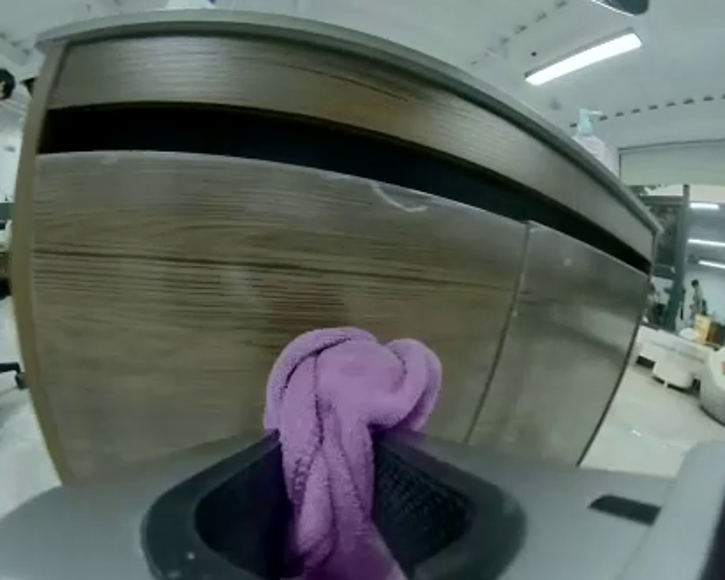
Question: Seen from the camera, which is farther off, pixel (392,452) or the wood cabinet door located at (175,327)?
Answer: The more distant is the wood cabinet door located at (175,327).

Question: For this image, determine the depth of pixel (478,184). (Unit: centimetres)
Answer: The camera is 19.3 cm from pixel (478,184).

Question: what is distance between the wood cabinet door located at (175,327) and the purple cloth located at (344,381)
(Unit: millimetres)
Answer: Somewhere around 113 mm.

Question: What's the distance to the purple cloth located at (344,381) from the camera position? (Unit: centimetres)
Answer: Its depth is about 9.1 cm.

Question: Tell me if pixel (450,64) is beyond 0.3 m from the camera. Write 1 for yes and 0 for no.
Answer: 0

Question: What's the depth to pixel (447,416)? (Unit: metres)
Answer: 0.228 m.

